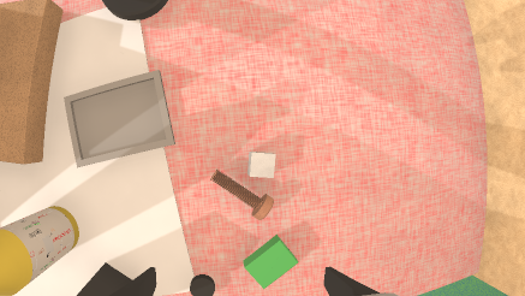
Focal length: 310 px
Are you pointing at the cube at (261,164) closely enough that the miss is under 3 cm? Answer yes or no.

No

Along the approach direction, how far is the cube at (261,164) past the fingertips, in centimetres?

20.7 cm

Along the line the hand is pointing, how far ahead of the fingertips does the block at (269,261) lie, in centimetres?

21.2 cm

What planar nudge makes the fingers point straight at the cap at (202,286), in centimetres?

Left: 3.4 cm, down: 11.2 cm

